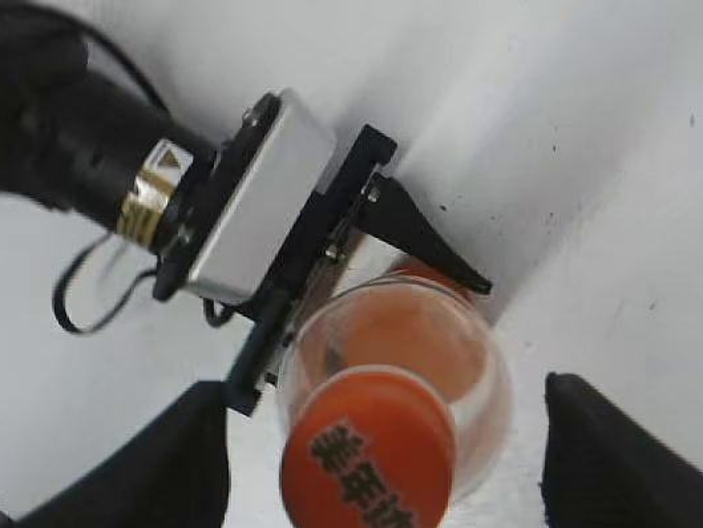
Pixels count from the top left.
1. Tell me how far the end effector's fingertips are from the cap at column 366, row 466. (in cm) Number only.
1.6
